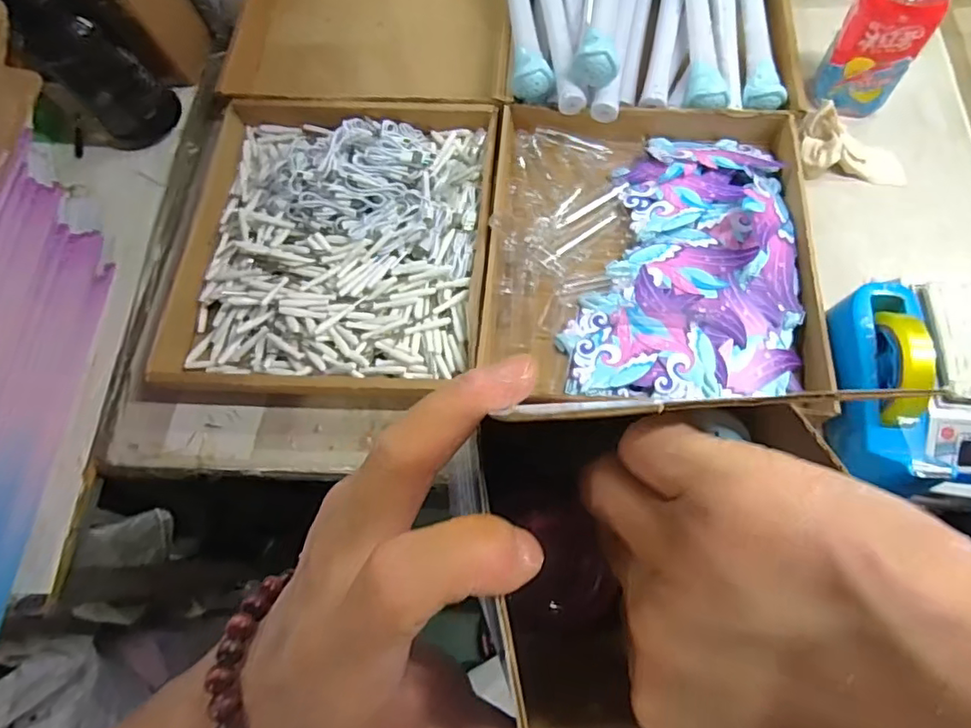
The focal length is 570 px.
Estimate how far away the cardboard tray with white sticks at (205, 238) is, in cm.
67.8
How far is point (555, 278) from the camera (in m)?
0.642
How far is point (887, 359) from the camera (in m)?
0.513
